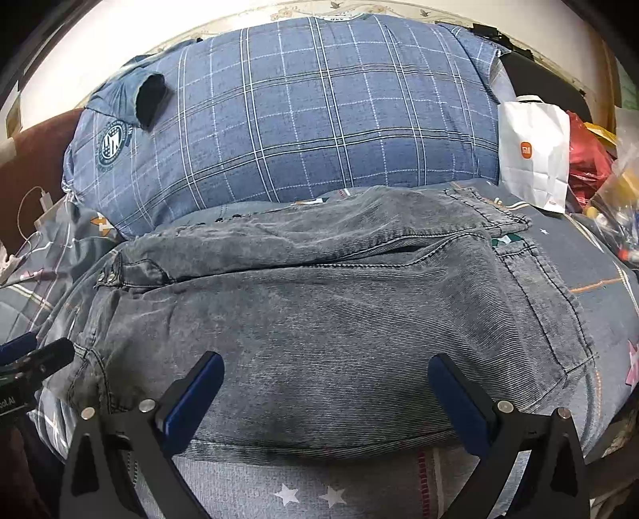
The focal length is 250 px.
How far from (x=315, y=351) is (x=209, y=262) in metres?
0.171

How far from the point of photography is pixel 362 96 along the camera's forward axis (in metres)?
0.424

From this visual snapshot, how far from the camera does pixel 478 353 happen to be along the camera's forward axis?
14.3 centimetres

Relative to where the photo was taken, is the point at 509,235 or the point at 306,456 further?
the point at 509,235

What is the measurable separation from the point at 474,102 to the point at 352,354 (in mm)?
596

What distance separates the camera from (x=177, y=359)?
0.582ft

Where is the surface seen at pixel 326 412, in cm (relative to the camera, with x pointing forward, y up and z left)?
(13.8, -8.4, -0.2)

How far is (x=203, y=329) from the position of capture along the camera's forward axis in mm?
199

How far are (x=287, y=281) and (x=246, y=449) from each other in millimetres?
154

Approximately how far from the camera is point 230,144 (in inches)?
18.11

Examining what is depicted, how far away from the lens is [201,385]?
8.7 centimetres

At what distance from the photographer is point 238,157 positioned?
0.471 meters

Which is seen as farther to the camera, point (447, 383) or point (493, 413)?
point (447, 383)

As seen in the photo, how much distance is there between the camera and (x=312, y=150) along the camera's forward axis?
18.63 inches

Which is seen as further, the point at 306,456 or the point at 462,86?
the point at 462,86

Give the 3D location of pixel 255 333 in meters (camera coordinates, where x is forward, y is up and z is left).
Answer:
(0.194, -0.046, 0.056)

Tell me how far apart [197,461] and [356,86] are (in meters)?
0.630

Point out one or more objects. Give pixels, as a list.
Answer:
- white paper bag (533, 155)
